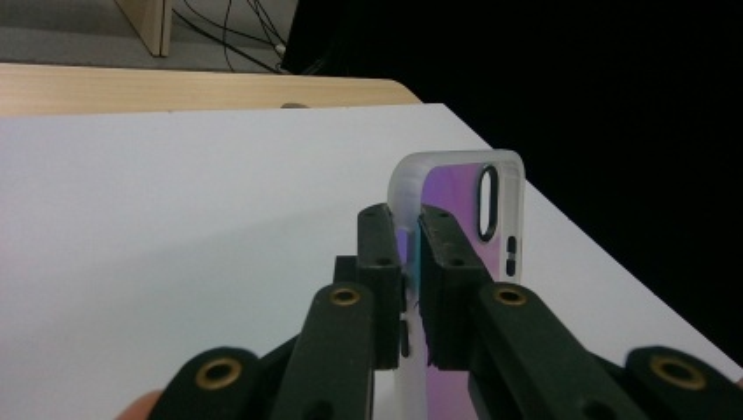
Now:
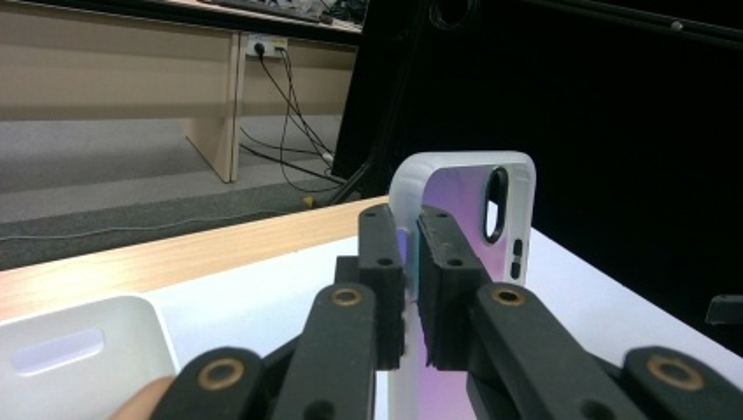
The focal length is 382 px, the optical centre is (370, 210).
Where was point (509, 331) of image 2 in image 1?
on the gripper
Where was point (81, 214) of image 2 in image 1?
out of view
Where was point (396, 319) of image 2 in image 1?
on the gripper
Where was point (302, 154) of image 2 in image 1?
[251, 41]
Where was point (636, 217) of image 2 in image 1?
[591, 159]
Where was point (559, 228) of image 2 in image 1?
hidden
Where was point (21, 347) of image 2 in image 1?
out of view
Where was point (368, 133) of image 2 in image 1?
[328, 24]
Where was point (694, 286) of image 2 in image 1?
[626, 234]
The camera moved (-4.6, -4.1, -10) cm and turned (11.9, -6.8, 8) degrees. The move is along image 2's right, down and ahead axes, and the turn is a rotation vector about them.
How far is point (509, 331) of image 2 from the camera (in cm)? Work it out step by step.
Match in image 1: it moves with the camera, so can't triangulate
Depth ≈ 6.3 cm
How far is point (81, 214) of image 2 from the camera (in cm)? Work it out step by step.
Match in image 1: out of view, so can't triangulate
Depth ≈ 137.0 cm
